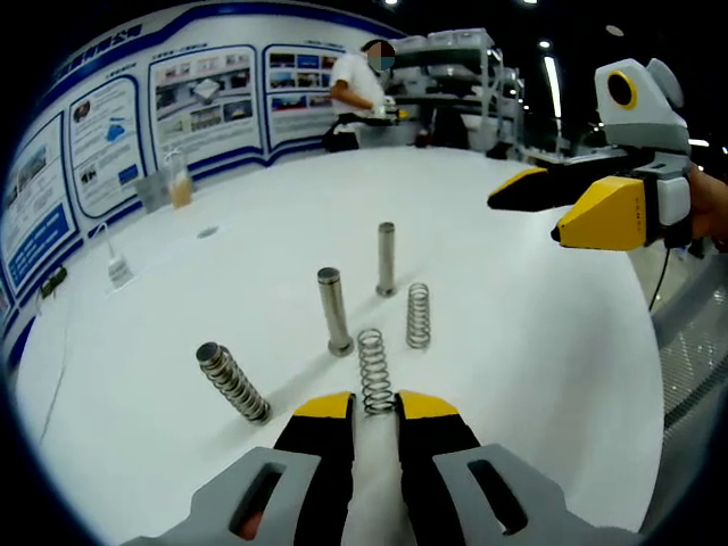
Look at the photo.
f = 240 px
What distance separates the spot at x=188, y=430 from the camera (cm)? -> Roughly 9.2 centimeters.
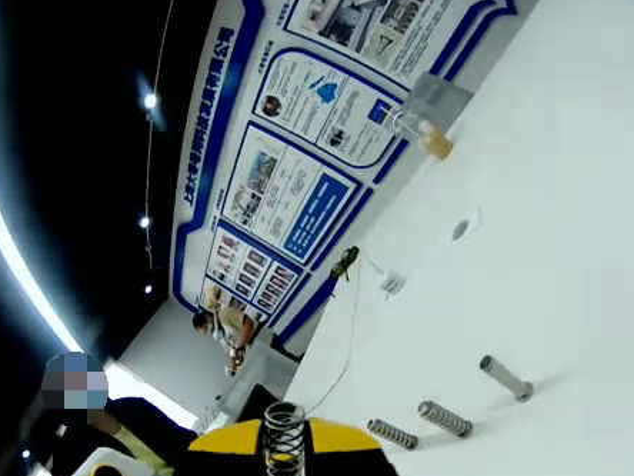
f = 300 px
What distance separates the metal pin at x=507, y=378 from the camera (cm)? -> Roughly 16.2 centimeters.
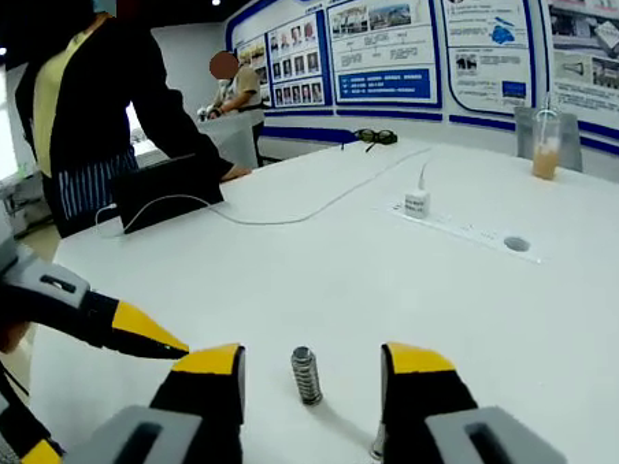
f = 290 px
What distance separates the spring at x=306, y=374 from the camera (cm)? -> Roughly 17.0 centimeters.
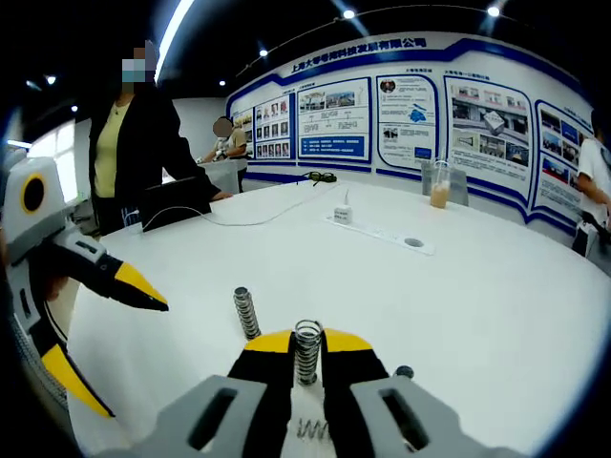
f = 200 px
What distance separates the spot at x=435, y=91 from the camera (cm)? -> Roughly 127.0 centimeters.
